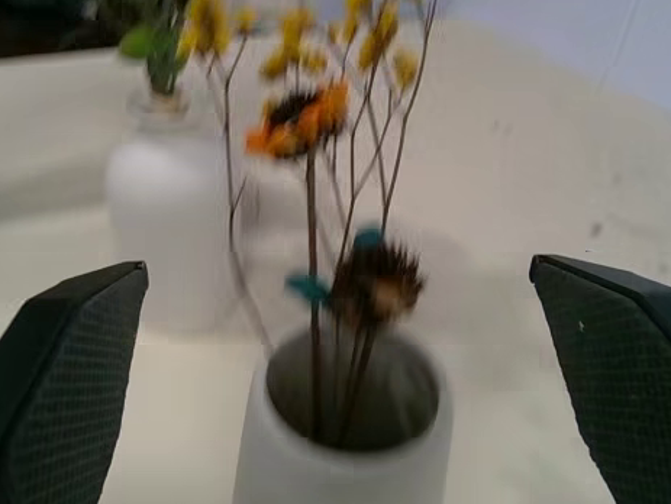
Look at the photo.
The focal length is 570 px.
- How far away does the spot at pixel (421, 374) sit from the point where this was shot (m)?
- 0.180 meters
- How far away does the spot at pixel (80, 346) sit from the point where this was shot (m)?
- 0.071 meters
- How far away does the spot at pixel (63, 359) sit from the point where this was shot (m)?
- 0.067 meters
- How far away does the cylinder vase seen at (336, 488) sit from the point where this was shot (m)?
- 0.156 meters
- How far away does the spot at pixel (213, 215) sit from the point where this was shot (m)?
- 0.307 meters
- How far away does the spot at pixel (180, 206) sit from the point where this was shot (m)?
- 0.299 meters
